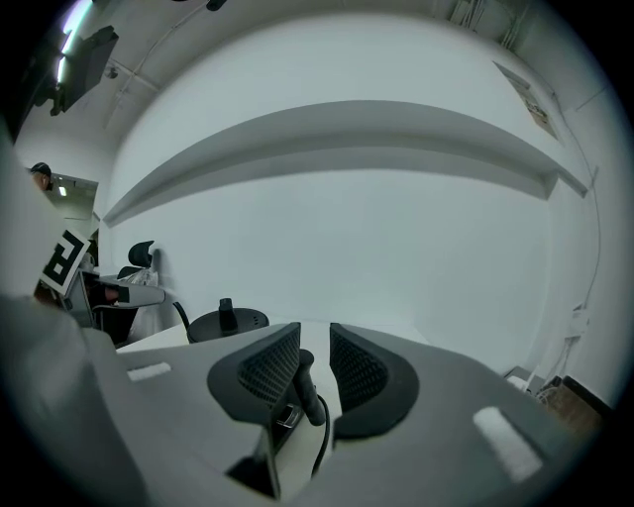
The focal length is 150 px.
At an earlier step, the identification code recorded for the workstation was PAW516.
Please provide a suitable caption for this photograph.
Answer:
A wide-angle wrist-camera view shows a gripper with two textured fingers in a plain room.
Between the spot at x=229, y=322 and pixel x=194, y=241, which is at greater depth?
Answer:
pixel x=194, y=241
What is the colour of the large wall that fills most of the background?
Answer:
White
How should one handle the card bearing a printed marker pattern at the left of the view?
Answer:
It should be held by its edges so that the printed pattern is neither bent nor covered.
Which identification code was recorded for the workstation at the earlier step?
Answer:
The identification code recorded for the workstation was PAW516.
